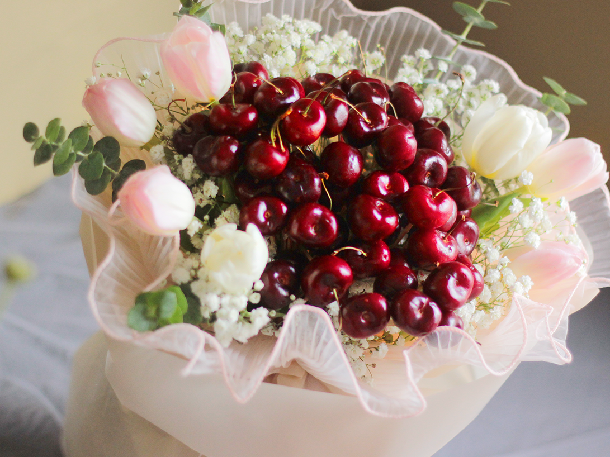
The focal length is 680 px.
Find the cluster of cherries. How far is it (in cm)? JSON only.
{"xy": [345, 200], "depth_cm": 34.7}
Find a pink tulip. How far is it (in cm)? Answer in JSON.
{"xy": [197, 60], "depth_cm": 32.5}
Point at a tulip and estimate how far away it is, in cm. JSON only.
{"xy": [504, 138], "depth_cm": 36.5}
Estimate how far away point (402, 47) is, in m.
0.50
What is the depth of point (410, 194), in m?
0.33
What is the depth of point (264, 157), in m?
0.32
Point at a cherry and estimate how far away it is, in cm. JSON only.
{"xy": [428, 206], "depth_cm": 32.9}
